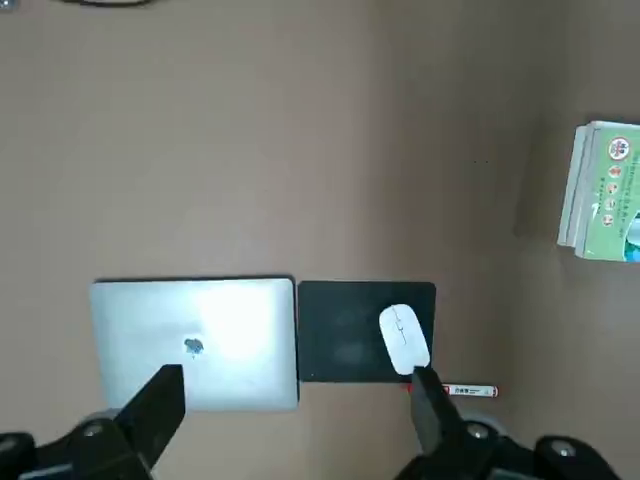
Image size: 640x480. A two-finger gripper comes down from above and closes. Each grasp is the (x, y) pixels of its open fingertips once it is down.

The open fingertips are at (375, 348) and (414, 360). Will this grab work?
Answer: Yes

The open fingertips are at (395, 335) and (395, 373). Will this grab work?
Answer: No

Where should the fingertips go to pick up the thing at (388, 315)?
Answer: [[378, 343], [426, 327]]

